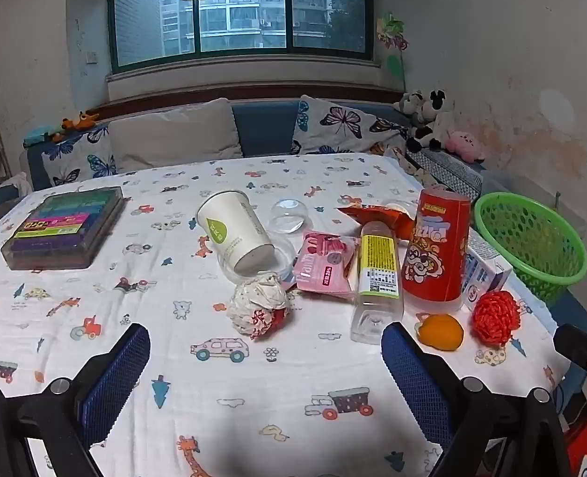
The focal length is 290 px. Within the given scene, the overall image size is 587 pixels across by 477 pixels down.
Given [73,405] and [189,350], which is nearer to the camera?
[73,405]

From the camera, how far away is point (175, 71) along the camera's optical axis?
1.646 meters

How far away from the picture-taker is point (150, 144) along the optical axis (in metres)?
1.107

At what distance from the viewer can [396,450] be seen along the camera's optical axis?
0.558 feet

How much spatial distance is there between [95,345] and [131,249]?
0.593 feet

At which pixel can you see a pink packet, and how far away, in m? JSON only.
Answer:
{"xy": [325, 262], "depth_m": 0.312}

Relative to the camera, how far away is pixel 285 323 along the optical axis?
0.919 feet

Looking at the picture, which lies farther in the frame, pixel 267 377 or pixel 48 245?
pixel 48 245

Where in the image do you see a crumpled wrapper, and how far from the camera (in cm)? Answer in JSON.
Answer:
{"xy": [258, 303], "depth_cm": 24.0}

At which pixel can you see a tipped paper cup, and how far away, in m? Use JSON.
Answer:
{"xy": [234, 232], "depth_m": 0.307}

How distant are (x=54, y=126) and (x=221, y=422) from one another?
1.749 m

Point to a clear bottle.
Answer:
[376,282]

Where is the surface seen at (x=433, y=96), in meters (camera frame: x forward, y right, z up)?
(1.249, 0.748, 0.738)

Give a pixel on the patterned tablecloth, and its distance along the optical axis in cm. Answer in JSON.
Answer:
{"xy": [218, 394], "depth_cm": 21.0}

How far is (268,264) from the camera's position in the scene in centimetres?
35.4

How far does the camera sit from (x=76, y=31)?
3.210ft

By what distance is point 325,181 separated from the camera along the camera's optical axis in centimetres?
58.1

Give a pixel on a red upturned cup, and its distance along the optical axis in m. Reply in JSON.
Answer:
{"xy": [435, 248], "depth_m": 0.259}

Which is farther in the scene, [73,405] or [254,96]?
[254,96]

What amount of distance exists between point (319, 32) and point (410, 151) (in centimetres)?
127.0

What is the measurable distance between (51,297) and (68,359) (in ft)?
0.399

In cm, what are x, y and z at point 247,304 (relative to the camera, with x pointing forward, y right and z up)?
(25.2, -4.1, -5.9)

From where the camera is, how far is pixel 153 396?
19.8 centimetres
